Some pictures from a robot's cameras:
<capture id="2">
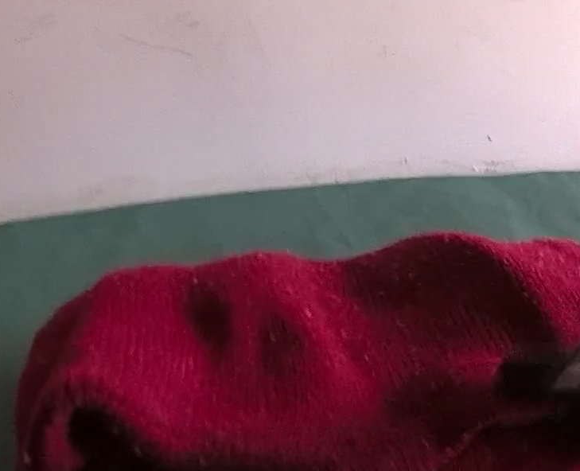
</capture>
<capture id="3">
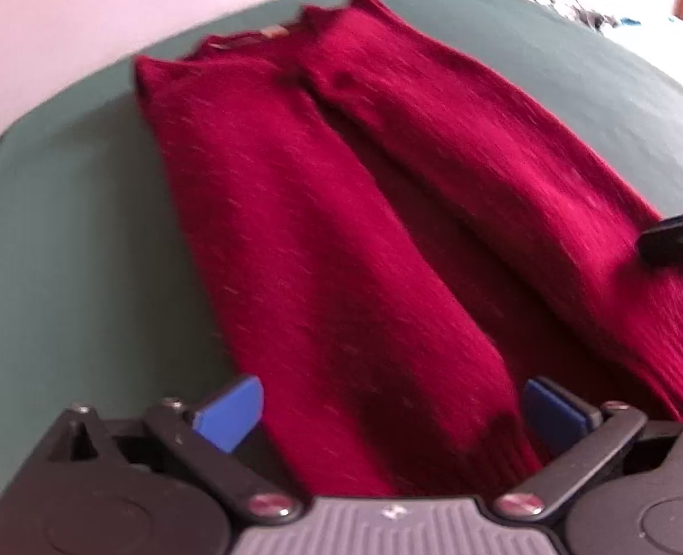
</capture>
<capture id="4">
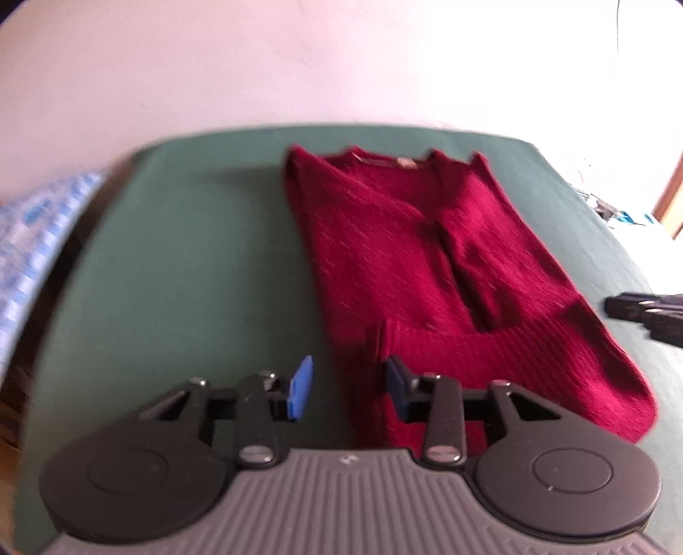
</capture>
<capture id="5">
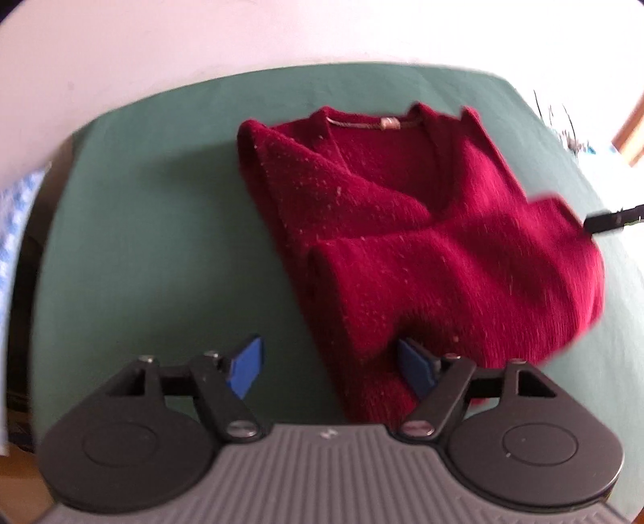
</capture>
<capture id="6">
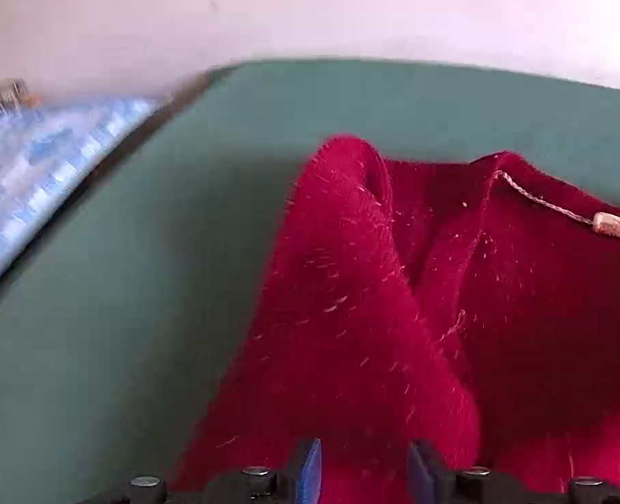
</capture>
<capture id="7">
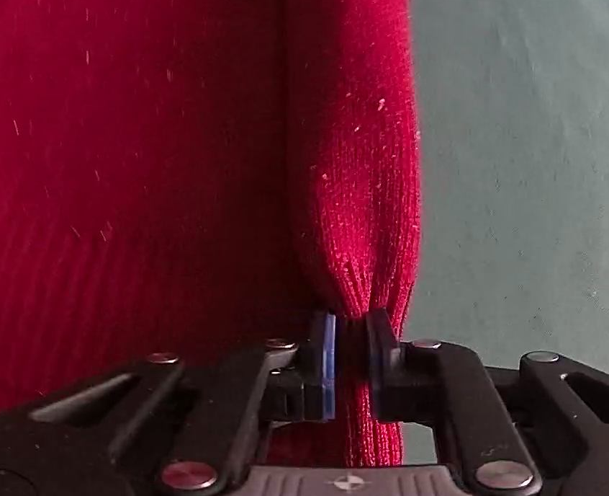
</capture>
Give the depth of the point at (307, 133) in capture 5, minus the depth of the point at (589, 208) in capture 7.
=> 7.2 cm.
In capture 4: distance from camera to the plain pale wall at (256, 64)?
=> 43.0 cm.
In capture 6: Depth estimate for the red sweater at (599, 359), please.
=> 17.9 cm.
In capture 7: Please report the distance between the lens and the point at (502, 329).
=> 20.1 cm.
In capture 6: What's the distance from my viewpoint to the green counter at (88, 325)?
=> 29.0 cm.
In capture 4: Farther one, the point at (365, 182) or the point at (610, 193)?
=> The point at (610, 193).
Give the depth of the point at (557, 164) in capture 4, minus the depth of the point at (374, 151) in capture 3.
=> 40.1 cm.
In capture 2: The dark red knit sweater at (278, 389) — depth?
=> 20.0 cm.
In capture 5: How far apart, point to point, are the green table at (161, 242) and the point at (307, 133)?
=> 17.9 cm.
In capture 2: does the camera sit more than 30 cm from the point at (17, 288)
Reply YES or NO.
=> YES.
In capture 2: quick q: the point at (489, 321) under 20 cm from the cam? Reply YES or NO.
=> NO.
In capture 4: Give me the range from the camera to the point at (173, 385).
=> 20.3 cm.
